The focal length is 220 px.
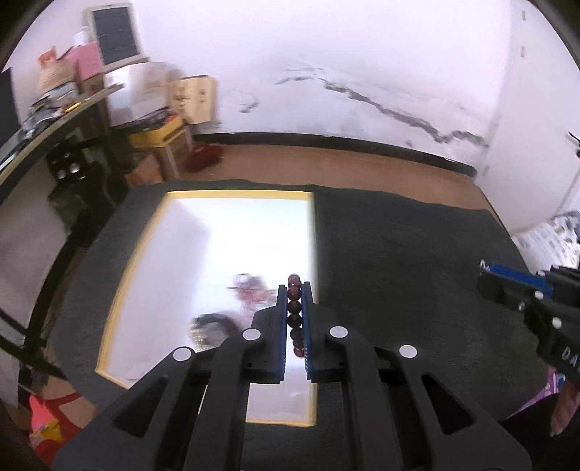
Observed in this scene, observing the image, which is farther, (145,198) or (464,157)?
(464,157)

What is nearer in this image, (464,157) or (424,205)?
(424,205)

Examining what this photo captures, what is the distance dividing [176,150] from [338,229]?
1.24 meters

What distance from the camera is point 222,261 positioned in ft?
1.23

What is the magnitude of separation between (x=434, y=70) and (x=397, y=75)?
311mm

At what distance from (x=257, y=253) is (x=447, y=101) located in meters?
1.75

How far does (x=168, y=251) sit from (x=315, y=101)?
1.41m

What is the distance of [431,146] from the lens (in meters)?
1.42

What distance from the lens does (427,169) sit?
4.933 ft

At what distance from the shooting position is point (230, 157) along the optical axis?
147.1cm

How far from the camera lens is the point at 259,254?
0.39 metres

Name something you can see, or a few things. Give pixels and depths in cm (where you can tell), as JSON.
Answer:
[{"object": "red bag", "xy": [47, 420]}, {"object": "dark red beaded bracelet", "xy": [294, 308]}, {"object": "dark mat", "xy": [399, 261], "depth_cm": 38.7}]

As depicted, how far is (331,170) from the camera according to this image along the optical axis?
138.8 centimetres

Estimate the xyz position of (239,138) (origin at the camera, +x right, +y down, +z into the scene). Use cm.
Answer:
(-39.3, -74.0, 155.7)

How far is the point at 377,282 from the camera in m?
0.36

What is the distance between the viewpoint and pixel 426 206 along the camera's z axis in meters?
0.50

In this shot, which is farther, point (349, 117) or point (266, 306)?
point (349, 117)

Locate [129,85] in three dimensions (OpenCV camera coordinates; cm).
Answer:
(-84.2, -77.9, 72.4)
